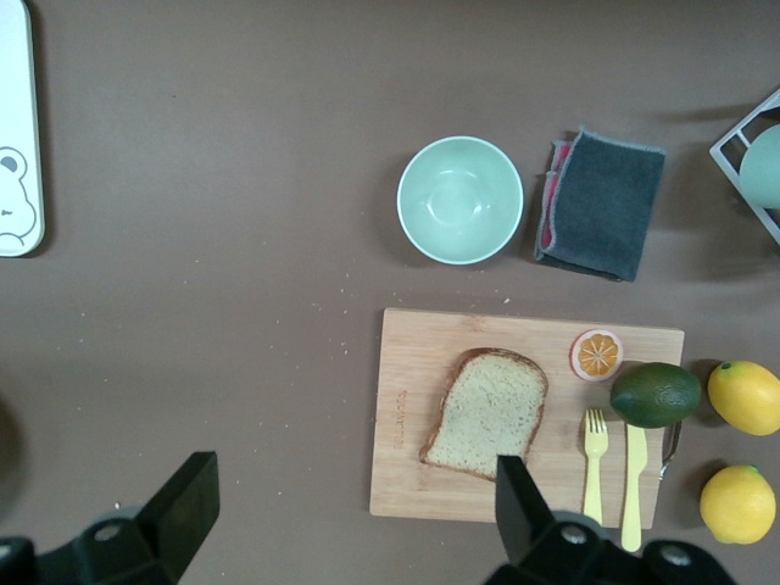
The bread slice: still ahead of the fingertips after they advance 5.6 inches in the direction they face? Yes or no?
yes
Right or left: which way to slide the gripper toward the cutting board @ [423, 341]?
right
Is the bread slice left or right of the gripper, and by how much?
4.7 inches right
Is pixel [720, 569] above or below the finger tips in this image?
below
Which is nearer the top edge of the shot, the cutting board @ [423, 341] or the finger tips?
the cutting board @ [423, 341]
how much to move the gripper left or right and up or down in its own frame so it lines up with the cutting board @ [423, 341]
1.8 inches right, 1.2 inches down
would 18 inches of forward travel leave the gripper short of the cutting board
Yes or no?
no
